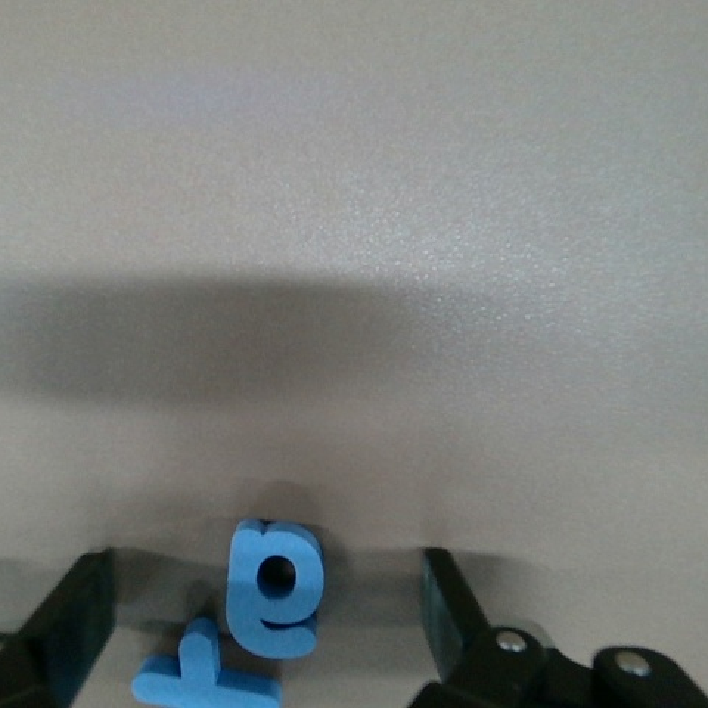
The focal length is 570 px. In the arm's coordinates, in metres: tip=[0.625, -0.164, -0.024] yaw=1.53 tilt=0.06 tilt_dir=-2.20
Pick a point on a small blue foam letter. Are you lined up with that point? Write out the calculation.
Small blue foam letter: pixel (273, 623)
Going straight down, the gripper lands at: (266, 564)
Error right in the picture ≈ 0.003 m
Error up in the picture ≈ -0.006 m
Picture right, in the arm's axes = (cos(yaw), sin(yaw)) = (cos(1.53), sin(1.53)) = (0.041, 0.999)
Picture up, in the arm's axes = (-sin(yaw), cos(yaw)) = (-0.999, 0.041)
Move = error right * picture right + error up * picture up = 0.003 * (0.041, 0.999) + (-0.006) * (-0.999, 0.041) = (0.006, 0.003) m
Goal = tip + move = (0.625, -0.164) + (0.006, 0.003) = (0.631, -0.161) m
Distance to move = sqrt(0.006^2 + 0.003^2) = 0.007 m
Lined up (within 0.02 m)? 0.007 < 0.02, so yes
